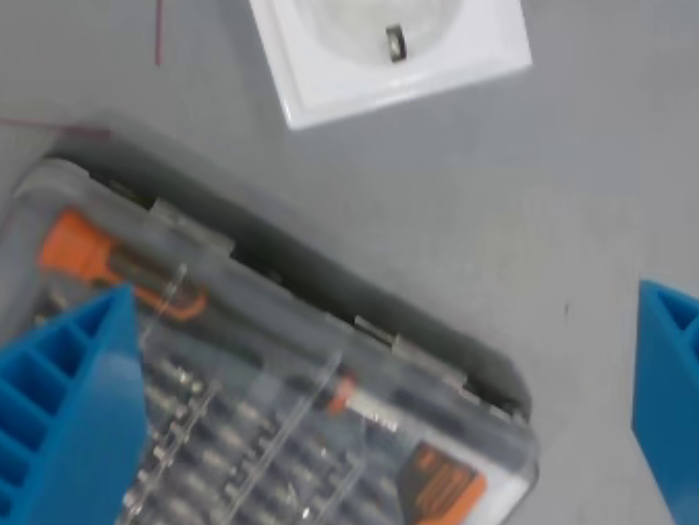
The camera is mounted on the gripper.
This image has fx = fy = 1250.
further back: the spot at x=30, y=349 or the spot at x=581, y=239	the spot at x=581, y=239
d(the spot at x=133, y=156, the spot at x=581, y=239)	132 millimeters
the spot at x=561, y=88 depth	349 millimeters
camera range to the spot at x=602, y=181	360 millimeters
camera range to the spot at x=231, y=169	360 millimeters
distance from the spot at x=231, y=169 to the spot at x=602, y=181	107 millimeters
